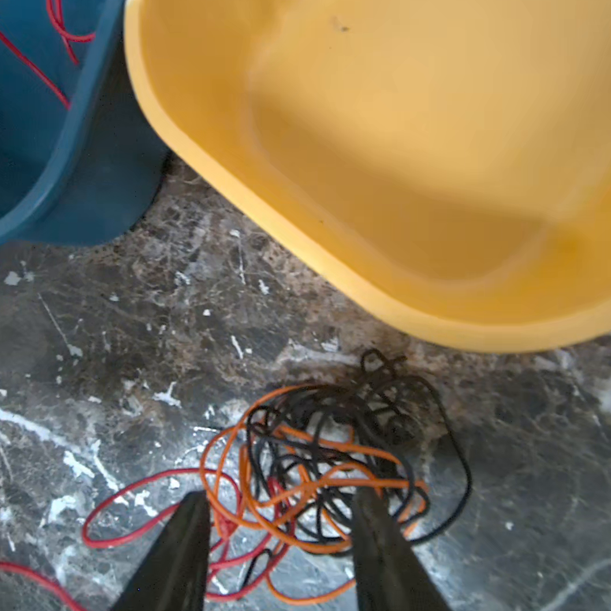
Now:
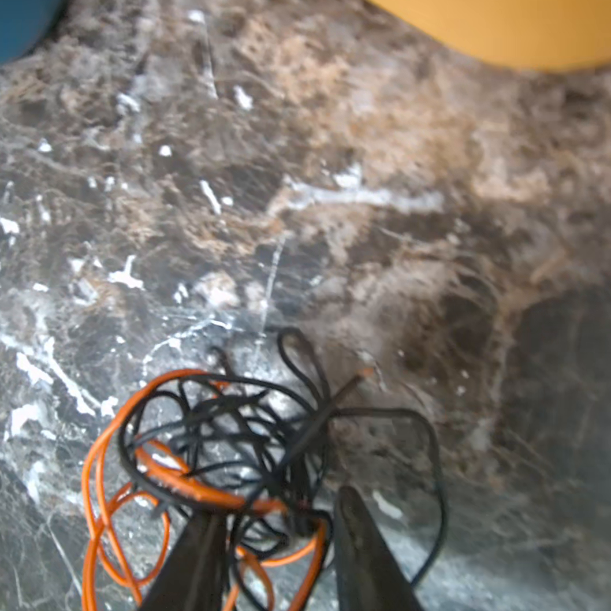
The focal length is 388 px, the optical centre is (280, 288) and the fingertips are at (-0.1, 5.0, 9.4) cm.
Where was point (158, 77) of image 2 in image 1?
[205, 265]
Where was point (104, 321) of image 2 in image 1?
[146, 429]
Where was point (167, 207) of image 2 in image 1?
[204, 350]
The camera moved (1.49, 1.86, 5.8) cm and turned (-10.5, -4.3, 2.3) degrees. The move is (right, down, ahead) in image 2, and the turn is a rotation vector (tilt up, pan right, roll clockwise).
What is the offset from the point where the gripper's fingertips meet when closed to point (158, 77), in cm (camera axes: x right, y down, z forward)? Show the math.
Same point in image 1: (205, 265)
Lens distortion: small, but non-square pixels can throw off triangulation
Estimated depth ≈ 11.8 cm
Right of the camera ≈ -3.7 cm
Down from the camera ≈ -6.0 cm
Offset = (right, down, depth) - fingertips = (-3.7, -6.0, 11.8) - (-0.1, 5.0, 9.4) = (-3.6, -11.0, 2.4) cm
Would closing now pinch that exact spot? no
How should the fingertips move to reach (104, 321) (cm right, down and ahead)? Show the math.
Same point in image 1: (146, 429)
Lens distortion: small
Corrected for the turn = (146, 429) rotated by (10.5, 4.3, -2.3) degrees = (187, 355)
Parallax in x = 187 - 104 = 83 px
Pixels from centre = 187 - 280 = -93 px
Depth = (focal length × move right - pixels from centre × move ahead) / parallax = (388 × 1.49 - (-93) × 5.8) / 83 = (578.12 - (-539.4)) / 83 = 1117.52 / 83 = 13.5 cm
Right of the camera = (x - centre x) × depth / focal length = (104 - 280) × 13.5 / 388 = -6.1 cm
Down from the camera = (y - centre y) × depth / focal length = (321 - 288) × 13.5 / 388 = 1.1 cm
Offset = (right, down, depth) - fingertips = (-6.1, 1.1, 13.5) - (-0.1, 5.0, 9.4) = (-6.0, -3.9, 4.1) cm
Would closing now pinch that exact spot? no
